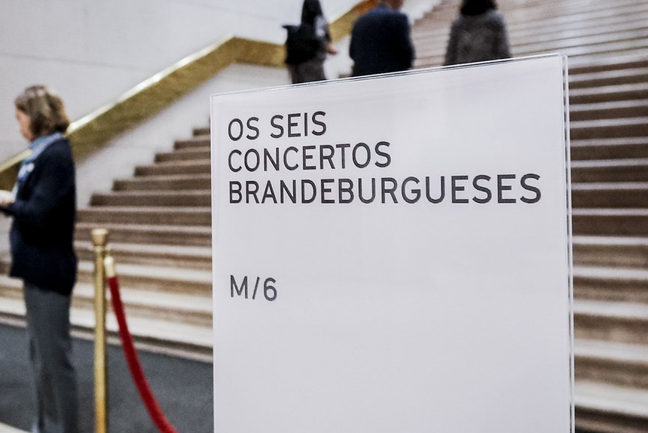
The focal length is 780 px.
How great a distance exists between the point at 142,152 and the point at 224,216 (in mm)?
8743

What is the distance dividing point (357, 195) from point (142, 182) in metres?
8.20

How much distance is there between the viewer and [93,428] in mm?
3757

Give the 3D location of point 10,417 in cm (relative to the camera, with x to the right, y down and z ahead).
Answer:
(-171, 109, 402)

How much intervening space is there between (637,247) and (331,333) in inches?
172

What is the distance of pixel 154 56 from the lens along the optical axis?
10.1m

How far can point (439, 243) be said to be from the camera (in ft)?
2.93

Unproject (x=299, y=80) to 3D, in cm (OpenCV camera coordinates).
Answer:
(-27, -130, 765)

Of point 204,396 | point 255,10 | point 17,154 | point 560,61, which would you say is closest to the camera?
point 560,61

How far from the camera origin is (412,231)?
0.92 metres

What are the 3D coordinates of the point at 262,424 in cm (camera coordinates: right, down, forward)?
(-9, 28, 104)

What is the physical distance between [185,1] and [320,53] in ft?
12.3

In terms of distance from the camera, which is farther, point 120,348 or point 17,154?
point 17,154

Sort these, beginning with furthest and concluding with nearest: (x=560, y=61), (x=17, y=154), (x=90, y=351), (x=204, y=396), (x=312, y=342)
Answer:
(x=17, y=154), (x=90, y=351), (x=204, y=396), (x=312, y=342), (x=560, y=61)

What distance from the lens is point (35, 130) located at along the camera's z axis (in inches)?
129

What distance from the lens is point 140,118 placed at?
379 inches

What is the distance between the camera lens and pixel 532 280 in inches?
32.6

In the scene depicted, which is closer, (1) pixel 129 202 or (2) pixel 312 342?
(2) pixel 312 342

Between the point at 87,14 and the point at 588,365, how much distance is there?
730cm

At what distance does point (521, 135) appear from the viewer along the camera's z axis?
0.84 m

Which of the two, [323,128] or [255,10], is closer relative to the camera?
[323,128]

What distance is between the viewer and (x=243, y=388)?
1.07 metres

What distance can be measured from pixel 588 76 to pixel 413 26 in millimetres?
6545
